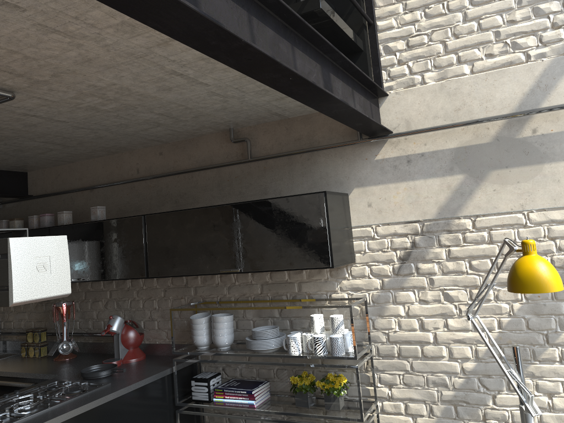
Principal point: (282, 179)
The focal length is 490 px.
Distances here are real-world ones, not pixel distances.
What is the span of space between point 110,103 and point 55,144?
106cm

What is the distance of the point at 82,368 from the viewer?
132 inches

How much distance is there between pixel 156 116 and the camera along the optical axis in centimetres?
290

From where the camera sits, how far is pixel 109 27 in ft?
5.56

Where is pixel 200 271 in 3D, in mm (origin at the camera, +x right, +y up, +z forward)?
(-504, -567, 3004)

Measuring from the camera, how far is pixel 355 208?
9.78ft

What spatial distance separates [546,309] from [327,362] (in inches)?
49.5

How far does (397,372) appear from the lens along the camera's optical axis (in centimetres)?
281

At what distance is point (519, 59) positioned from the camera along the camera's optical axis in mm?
2628

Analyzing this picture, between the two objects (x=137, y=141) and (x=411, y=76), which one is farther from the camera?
(x=137, y=141)

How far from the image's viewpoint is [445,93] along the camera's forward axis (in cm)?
279

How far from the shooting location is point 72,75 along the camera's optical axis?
6.96ft

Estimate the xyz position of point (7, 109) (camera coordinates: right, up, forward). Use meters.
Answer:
(-1.42, 0.36, 2.51)

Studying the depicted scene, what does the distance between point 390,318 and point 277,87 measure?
168 centimetres

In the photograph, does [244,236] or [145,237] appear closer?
[244,236]

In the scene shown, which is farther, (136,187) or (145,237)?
(136,187)

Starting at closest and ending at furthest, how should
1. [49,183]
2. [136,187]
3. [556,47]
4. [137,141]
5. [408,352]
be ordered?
[556,47] < [408,352] < [137,141] < [136,187] < [49,183]

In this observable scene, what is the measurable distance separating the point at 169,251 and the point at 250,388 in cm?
98

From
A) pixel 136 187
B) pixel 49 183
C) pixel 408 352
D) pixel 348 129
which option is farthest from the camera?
pixel 49 183

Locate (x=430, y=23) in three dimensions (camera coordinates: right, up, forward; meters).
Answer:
(0.87, 0.91, 2.85)

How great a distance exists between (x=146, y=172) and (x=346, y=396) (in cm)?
213

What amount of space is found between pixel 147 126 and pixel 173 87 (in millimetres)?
789

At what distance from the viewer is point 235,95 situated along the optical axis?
8.57 feet
